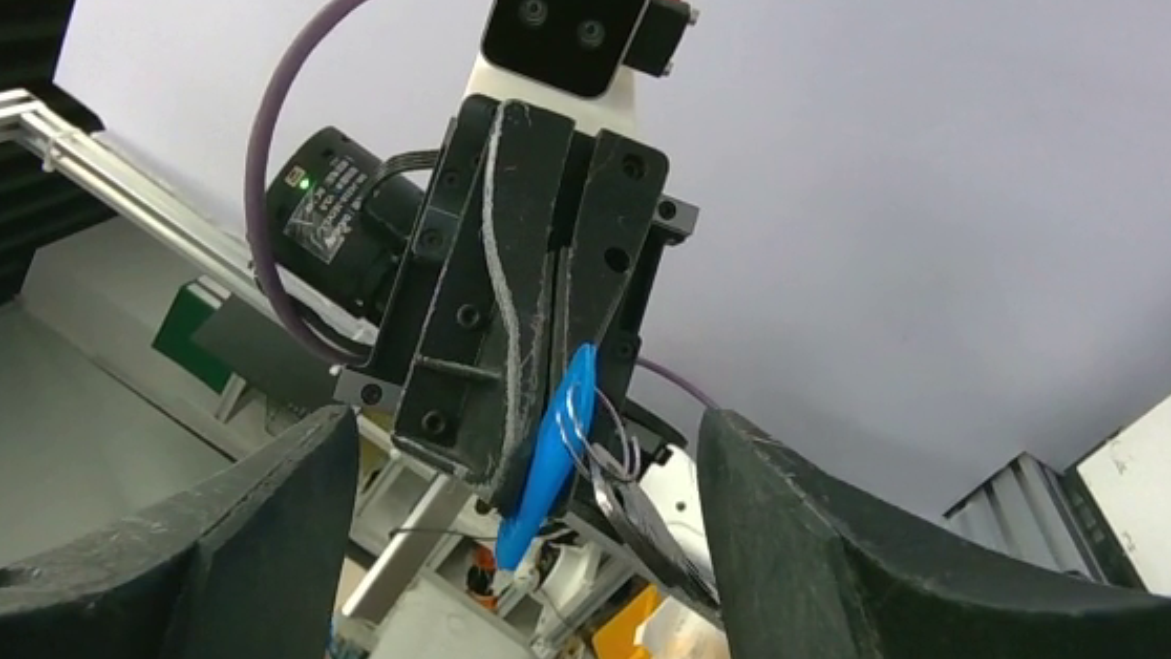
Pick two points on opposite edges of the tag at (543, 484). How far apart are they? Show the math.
Actual span ~ 4.1 cm
Edge pixels: (511, 570), (597, 347)
Apparent span = sqrt((597 - 511)**2 + (570 - 347)**2) = 239 px
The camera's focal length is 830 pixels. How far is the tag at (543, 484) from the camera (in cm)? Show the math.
Depth = focal length * actual span / apparent span = 830 * 4.1 / 239 = 14.2 cm
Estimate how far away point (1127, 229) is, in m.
0.607
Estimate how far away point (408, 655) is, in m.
2.753
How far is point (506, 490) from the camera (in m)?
0.145
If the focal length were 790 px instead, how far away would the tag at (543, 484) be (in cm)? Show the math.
Depth = focal length * actual span / apparent span = 790 * 4.1 / 239 = 13.6 cm
